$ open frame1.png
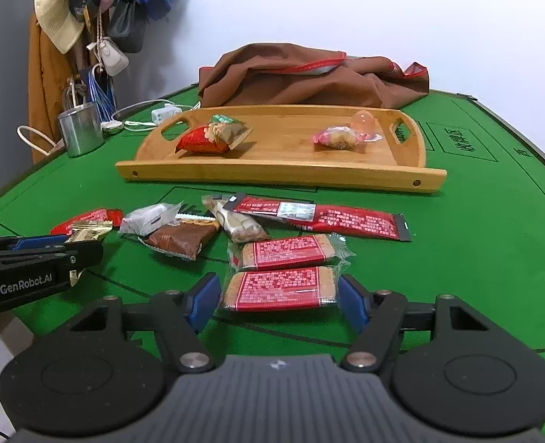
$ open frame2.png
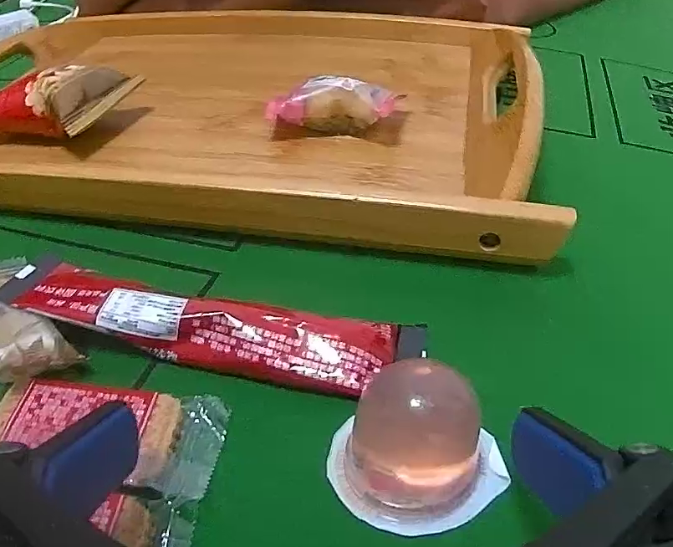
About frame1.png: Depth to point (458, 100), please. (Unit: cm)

67.8 centimetres, roughly.

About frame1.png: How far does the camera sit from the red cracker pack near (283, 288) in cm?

Its depth is about 15.0 centimetres.

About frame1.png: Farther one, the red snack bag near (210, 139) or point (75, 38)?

It would be point (75, 38).

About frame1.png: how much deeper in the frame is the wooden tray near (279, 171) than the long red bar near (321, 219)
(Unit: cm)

5.7 centimetres farther.

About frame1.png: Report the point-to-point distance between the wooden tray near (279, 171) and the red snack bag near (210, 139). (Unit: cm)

roughly 10.8 centimetres

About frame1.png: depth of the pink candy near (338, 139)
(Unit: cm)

It's roughly 33.0 centimetres from the lens.

